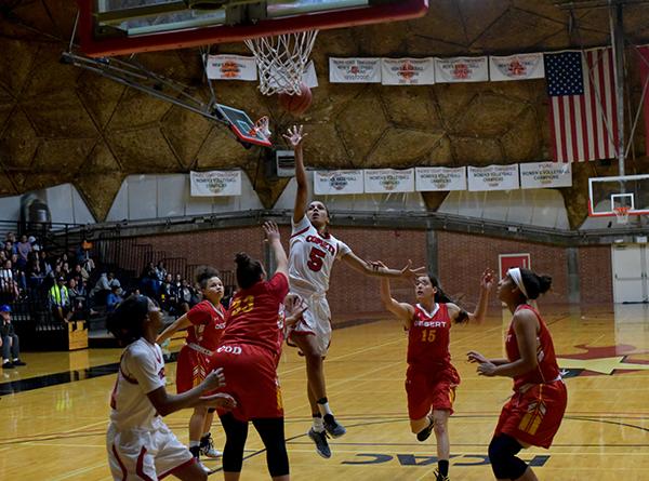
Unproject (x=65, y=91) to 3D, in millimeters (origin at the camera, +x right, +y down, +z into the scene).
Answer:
(-8686, -5005, 28594)

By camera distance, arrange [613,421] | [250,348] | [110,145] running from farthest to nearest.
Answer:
[110,145], [613,421], [250,348]

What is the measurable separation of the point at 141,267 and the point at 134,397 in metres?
24.8

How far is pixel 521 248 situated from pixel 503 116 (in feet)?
15.9

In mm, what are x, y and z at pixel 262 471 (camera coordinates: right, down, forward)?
(-539, 2005, 7387)

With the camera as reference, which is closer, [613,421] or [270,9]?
[270,9]

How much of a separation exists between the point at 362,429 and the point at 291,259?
2.58 m

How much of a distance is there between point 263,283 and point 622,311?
22.5 meters

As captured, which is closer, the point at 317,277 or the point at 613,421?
the point at 317,277

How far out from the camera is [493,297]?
31078 millimetres

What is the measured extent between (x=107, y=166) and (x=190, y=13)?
24.3 meters

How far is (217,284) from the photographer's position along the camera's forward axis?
25.1 ft

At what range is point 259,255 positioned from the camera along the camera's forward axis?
2983cm

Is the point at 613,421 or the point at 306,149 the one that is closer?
the point at 613,421

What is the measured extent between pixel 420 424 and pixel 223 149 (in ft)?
77.8

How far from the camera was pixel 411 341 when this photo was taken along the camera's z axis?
7.34 m

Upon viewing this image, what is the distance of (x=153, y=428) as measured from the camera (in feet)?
15.9

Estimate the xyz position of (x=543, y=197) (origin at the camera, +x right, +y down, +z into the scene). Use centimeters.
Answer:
(796, -157, 3100)

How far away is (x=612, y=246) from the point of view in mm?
30609

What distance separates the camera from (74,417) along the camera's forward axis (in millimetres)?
10758

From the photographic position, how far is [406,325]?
24.4 ft

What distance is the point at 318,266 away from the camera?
291 inches

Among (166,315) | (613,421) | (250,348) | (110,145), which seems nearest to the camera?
(250,348)
